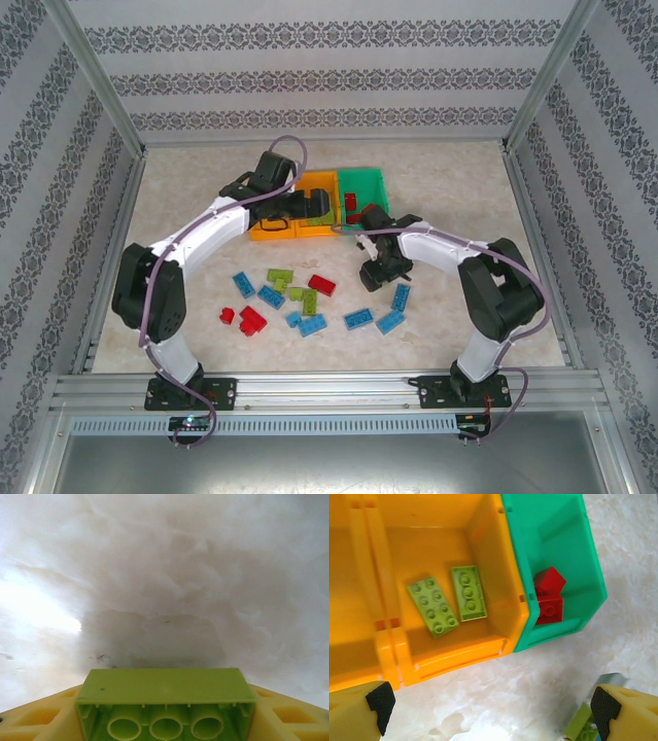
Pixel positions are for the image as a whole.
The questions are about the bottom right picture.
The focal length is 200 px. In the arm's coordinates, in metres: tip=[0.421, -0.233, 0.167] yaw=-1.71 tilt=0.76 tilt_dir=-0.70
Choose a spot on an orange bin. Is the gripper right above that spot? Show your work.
Orange bin: pixel (483, 524)
Spot straight below the gripper: (437, 672)
Offset right in the picture ≈ 0.037 m
Offset up in the picture ≈ 0.155 m
Picture right, in the arm's axes = (cos(yaw), sin(yaw)) = (cos(-1.71), sin(-1.71)) = (-0.139, -0.990)
Picture up, in the arm's axes = (-sin(yaw), cos(yaw)) = (0.990, -0.139)
Move = offset right * picture right + offset up * picture up = 0.037 * (-0.139, -0.990) + 0.155 * (0.990, -0.139) = (0.148, -0.058) m
New position = tip + move = (0.421, -0.233) + (0.148, -0.058) = (0.569, -0.291) m
Length of the move = sqrt(0.148^2 + (-0.058)^2) = 0.159 m
Lined up (within 0.02 m)? 0.159 >= 0.02, so no
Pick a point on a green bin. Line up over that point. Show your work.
Green bin: pixel (555, 535)
Spot straight below the gripper: (437, 672)
Offset right in the picture ≈ 0.157 m
Offset up in the picture ≈ 0.187 m
Picture right, in the arm's axes = (cos(yaw), sin(yaw)) = (cos(-1.71), sin(-1.71)) = (-0.139, -0.990)
Picture up, in the arm's axes = (-sin(yaw), cos(yaw)) = (0.990, -0.139)
Move = offset right * picture right + offset up * picture up = 0.157 * (-0.139, -0.990) + 0.187 * (0.990, -0.139) = (0.163, -0.181) m
New position = tip + move = (0.421, -0.233) + (0.163, -0.181) = (0.584, -0.414) m
Length of the move = sqrt(0.163^2 + (-0.181)^2) = 0.244 m
Lined up before the move (within 0.02 m)? 0.244 >= 0.02, so no
